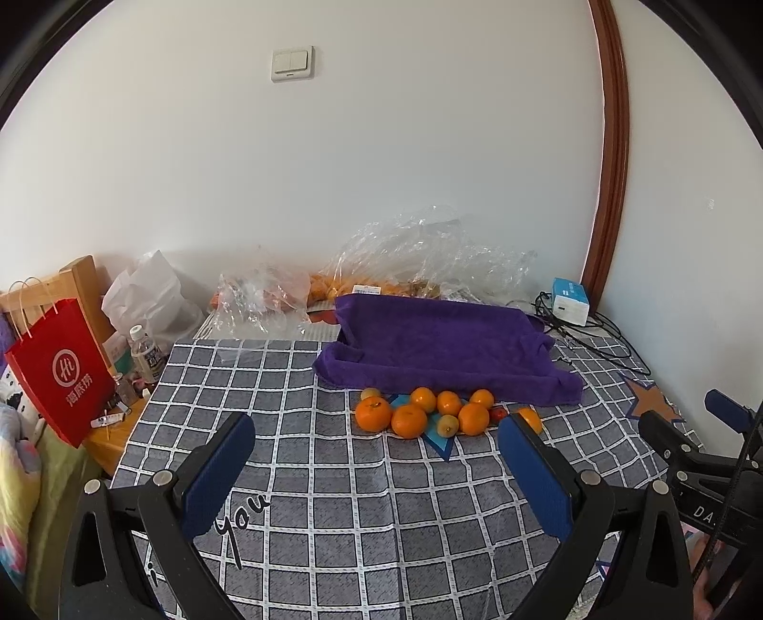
- To grasp the big orange @ (409, 418), what opening width is needed?
- roughly 40 mm
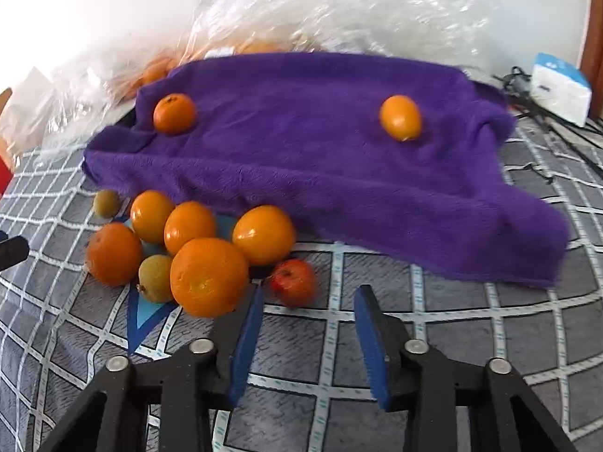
- To grasp the small red fruit, what opening width is needed?
- roughly 21 mm
